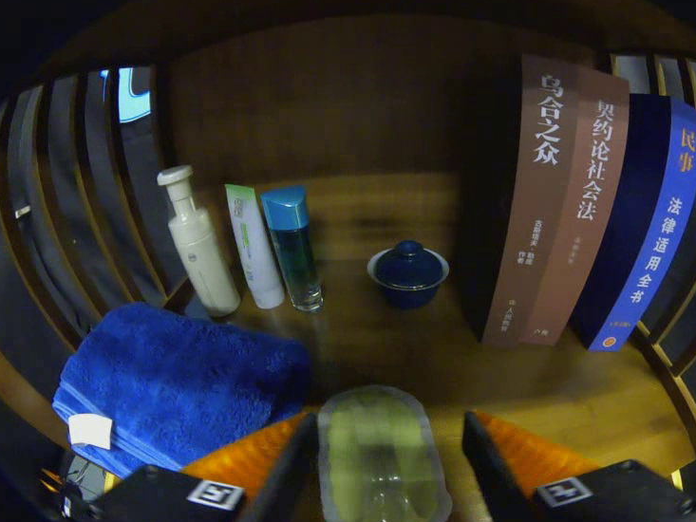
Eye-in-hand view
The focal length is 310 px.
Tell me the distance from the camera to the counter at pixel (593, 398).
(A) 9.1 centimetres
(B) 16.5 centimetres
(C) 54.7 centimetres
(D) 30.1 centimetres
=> B
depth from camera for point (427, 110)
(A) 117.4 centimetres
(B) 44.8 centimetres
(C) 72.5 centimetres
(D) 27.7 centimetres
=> D
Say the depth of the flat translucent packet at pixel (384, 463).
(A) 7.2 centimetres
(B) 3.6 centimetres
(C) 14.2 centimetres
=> C
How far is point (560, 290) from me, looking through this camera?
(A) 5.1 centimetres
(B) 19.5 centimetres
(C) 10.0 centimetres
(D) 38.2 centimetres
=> B
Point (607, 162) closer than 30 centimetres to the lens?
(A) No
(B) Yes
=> B
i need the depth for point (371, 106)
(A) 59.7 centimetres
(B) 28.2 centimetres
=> B
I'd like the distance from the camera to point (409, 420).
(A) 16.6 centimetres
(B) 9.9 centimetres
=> A
